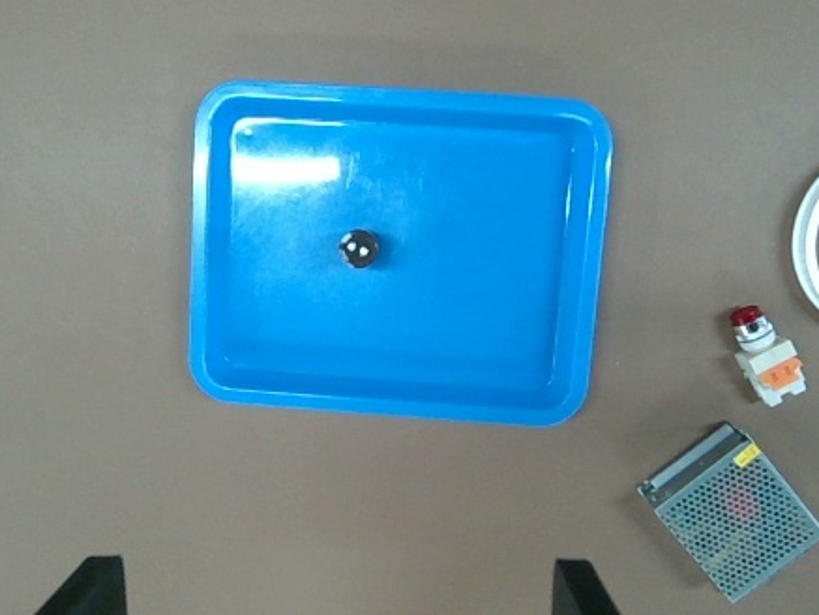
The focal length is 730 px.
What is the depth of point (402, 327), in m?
0.628
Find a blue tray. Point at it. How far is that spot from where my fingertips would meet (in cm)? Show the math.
Where the fingertips would meet: at (338, 599), depth ≈ 16.4 cm
Blue tray: at (476, 190), depth ≈ 60.9 cm
Ahead = object depth - fingertip depth = 60.9 - 16.4 = 44.5 cm
Right of the fingertips ≈ 8.8 cm
Down from the fingertips ≈ -17.5 cm
Total distance = √(ahead² + right² + down²) = √(44.5² + 8.8² + (-17.5)²) = 48.6 cm
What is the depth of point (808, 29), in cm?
58.3
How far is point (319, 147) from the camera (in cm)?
60.9
